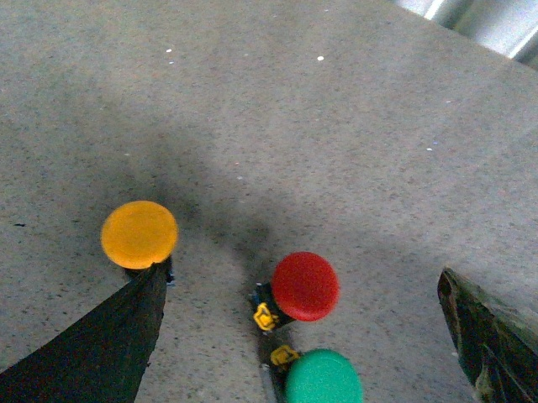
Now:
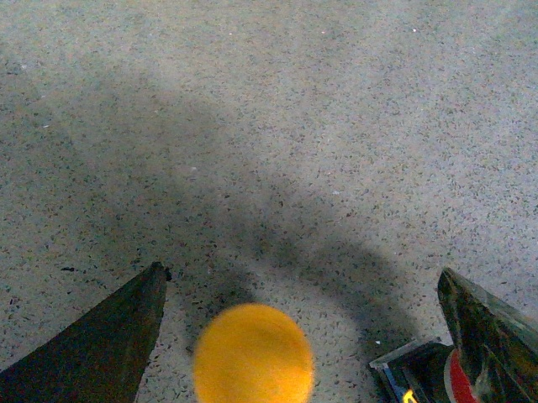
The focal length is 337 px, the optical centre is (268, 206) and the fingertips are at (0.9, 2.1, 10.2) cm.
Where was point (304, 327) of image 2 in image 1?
[204, 271]
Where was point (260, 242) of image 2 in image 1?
[176, 211]
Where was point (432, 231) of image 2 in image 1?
[310, 208]
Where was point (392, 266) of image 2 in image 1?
[276, 232]
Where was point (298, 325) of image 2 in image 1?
[199, 270]
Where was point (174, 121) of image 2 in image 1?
[115, 117]
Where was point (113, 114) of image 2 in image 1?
[64, 109]
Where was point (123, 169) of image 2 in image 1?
[70, 151]
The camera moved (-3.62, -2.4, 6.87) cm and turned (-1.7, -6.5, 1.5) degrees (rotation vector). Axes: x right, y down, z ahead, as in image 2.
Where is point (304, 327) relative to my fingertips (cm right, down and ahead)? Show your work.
Match in image 1: (204, 271)
Lens distortion: small
Without the rotation = (204, 271) rotated by (1.7, 6.5, -1.5) degrees = (245, 261)
Disparity in y = 261 − 327 = -66 px
Pixels from centre = 261 − 206 = 55 px
Depth = (focal length × move down − pixels from centre × move ahead) ÷ disparity = (337 × (-2.4) − 55 × 6.87) ÷ (-66) = (-808.8 − 377.85) ÷ (-66) = -1186.65 ÷ (-66) = 18.0 cm
Right of the camera = (x − centre x) × depth ÷ focal length = (304 − 268) × 18.0 ÷ 337 = 1.9 cm
Down from the camera = (y − centre y) × depth ÷ focal length = (327 − 206) × 18.0 ÷ 337 = 6.5 cm
From the fingertips = (right, down, depth) − fingertips = (1.9, 6.5, 18.0) − (0.9, 2.1, 10.2) = (1.0, 4.4, 7.8) cm
Would closing now pinch that exact spot? no
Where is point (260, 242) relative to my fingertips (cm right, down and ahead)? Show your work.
Match in image 1: (176, 211)
Lens distortion: small
Without the rotation = (176, 211) rotated by (1.7, 6.5, -1.5) degrees = (216, 203)
Disparity in x = 216 − 260 = -44 px
Pixels from centre = 216 − 268 = -52 px
Depth = (focal length × move right − pixels from centre × move ahead) ÷ disparity = (337 × (-3.62) − (-52) × 6.87) ÷ (-44) = (-1219.94 − (-357.24)) ÷ (-44) = -862.7 ÷ (-44) = 19.6 cm
Right of the camera = (x − centre x) × depth ÷ focal length = (260 − 268) × 19.6 ÷ 337 = -0.5 cm
Down from the camera = (y − centre y) × depth ÷ focal length = (242 − 206) × 19.6 ÷ 337 = 2.1 cm
From the fingertips = (right, down, depth) − fingertips = (-0.5, 2.1, 19.6) − (0.9, 2.1, 10.2) = (-1.4, 0.0, 9.4) cm
Would closing now pinch that exact spot? no
